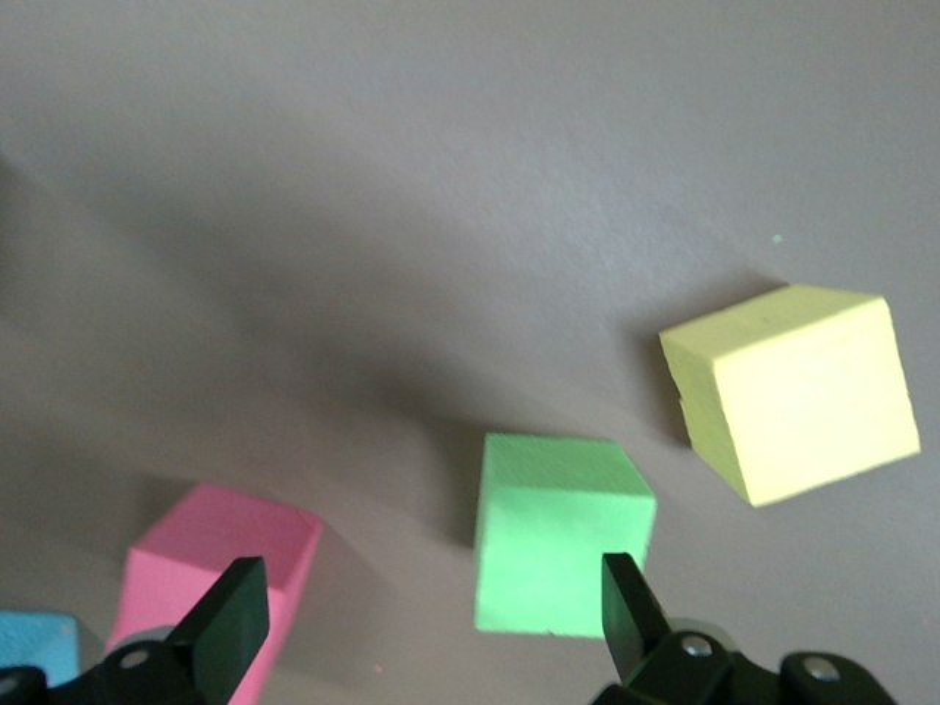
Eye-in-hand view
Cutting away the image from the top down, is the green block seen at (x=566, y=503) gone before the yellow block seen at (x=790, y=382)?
No.
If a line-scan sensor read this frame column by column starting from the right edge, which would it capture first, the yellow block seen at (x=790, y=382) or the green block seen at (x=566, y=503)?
The yellow block.
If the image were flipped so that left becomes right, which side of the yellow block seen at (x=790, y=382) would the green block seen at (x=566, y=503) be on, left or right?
Right.
